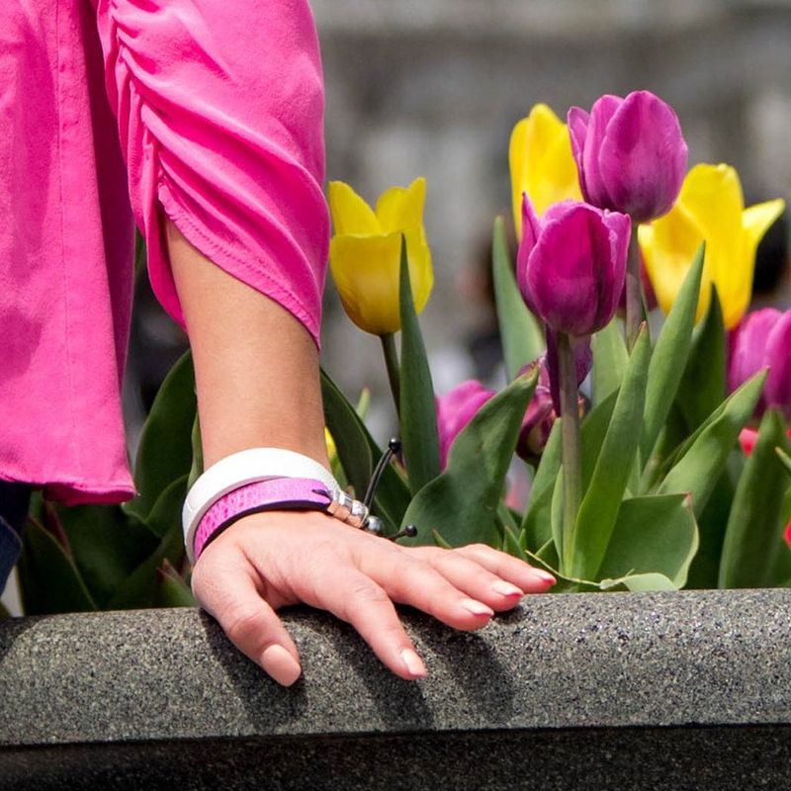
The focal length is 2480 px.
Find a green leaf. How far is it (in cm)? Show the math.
Position in the image: (416, 394)
Edge pixels: (402, 237), (422, 486)
Size in the image = sqrt((422 - 402)^2 + (486 - 237)^2) = 250 px
Real size: about 13.5 cm
Distance from the camera = focal length * real size / size in the image = 2480 * 13.5 / 250 = 133.9 cm
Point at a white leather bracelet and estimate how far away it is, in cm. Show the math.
Position in the image: (244, 476)
Edge pixels: (181, 513), (309, 458)
Size in the image = sqrt((309 - 181)^2 + (513 - 458)^2) = 139 px
Real size: about 6.3 cm
Distance from the camera = focal length * real size / size in the image = 2480 * 6.3 / 139 = 112.4 cm
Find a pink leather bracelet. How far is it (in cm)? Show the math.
Position in the image: (259, 503)
Edge pixels: (198, 525), (323, 483)
Size in the image = sqrt((323 - 198)^2 + (525 - 483)^2) = 132 px
Real size: about 6.0 cm
Distance from the camera = focal length * real size / size in the image = 2480 * 6.0 / 132 = 112.7 cm
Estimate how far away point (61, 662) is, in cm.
105.0
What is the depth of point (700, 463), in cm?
129.6
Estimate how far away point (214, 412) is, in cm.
114.5
